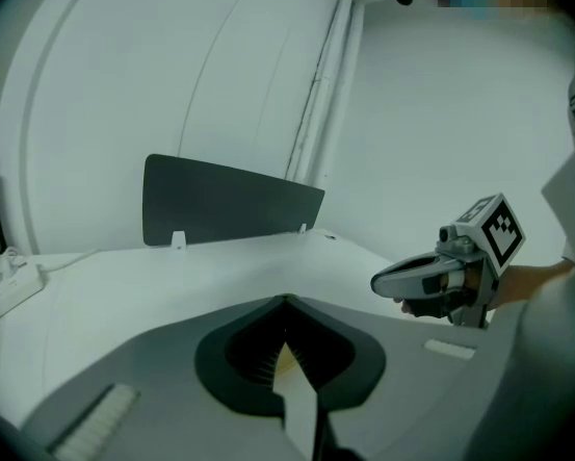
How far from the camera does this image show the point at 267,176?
519 mm

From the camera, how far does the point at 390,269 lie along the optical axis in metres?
0.185

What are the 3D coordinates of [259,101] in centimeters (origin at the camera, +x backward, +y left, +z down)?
(-48.6, 10.6, -49.5)

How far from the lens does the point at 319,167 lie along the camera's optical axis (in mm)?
851

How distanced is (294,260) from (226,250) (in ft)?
0.783

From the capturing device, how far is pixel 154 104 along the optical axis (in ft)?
0.869

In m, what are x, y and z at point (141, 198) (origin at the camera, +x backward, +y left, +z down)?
(-0.342, 0.414, -0.086)

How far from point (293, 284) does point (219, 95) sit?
636mm

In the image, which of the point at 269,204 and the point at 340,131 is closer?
the point at 269,204

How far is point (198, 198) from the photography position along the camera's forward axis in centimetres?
38.2

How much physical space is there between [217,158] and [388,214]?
35.41 inches

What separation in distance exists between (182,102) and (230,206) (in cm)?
35.2

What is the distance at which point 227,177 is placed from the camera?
416 mm

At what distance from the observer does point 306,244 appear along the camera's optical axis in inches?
28.65

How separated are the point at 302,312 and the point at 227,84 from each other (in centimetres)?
63.7

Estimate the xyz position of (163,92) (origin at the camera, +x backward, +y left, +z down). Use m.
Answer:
(-0.264, 0.338, -0.374)

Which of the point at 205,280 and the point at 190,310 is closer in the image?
the point at 190,310

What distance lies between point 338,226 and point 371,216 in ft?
0.705

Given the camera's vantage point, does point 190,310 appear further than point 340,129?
No

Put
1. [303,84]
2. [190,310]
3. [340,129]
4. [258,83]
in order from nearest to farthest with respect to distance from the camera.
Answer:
[190,310] < [258,83] < [303,84] < [340,129]

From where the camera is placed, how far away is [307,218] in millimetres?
831

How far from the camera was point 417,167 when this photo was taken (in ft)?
2.245

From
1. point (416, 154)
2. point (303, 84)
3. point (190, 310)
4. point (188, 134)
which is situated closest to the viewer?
point (190, 310)
